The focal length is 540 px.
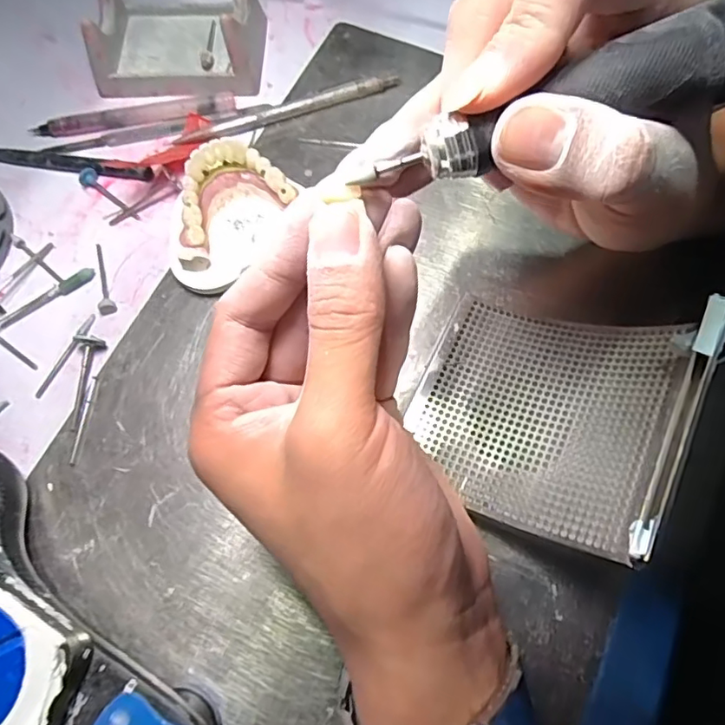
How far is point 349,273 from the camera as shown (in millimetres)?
146

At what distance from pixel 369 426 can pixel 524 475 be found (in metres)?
0.117

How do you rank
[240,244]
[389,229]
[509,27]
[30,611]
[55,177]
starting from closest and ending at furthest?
[509,27] < [389,229] < [30,611] < [240,244] < [55,177]

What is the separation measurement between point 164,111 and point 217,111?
3.1 cm

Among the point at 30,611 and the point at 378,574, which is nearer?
the point at 378,574

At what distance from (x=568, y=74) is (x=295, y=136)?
0.215 m

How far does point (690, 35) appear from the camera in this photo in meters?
0.132

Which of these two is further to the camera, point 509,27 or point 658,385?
point 658,385

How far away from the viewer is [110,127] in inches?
12.86

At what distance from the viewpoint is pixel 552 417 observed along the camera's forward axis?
0.237 m

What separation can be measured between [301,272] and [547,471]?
0.447 feet

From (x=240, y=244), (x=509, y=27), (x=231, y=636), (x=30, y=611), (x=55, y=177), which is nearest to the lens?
(x=509, y=27)

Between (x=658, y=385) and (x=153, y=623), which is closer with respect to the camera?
(x=658, y=385)

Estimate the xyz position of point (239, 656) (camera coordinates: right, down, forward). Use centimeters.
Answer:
(-5.2, 12.5, 23.2)

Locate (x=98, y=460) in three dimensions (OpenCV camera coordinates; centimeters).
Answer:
(-12.7, 4.7, 26.3)

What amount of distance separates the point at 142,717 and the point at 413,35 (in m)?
0.383

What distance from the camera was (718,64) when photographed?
133mm

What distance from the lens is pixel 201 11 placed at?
13.68 inches

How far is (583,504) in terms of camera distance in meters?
0.209

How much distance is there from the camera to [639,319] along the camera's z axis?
271 millimetres

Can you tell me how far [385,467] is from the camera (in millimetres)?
137

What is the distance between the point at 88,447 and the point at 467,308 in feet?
0.648

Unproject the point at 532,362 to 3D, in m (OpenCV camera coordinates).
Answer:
(0.079, 0.000, 0.252)
